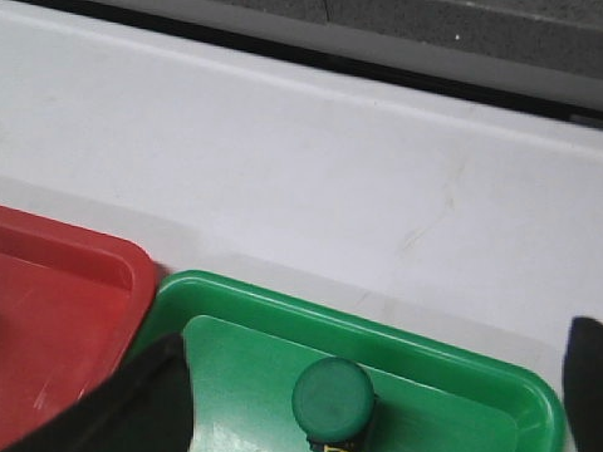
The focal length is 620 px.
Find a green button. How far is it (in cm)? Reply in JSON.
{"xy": [333, 393], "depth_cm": 28.8}
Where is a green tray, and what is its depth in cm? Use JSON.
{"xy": [467, 428], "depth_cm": 34.9}
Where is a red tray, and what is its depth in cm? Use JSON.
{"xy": [63, 293], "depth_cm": 40.5}
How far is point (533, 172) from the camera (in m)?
0.43
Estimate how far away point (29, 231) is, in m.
0.40
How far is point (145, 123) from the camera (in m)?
0.47
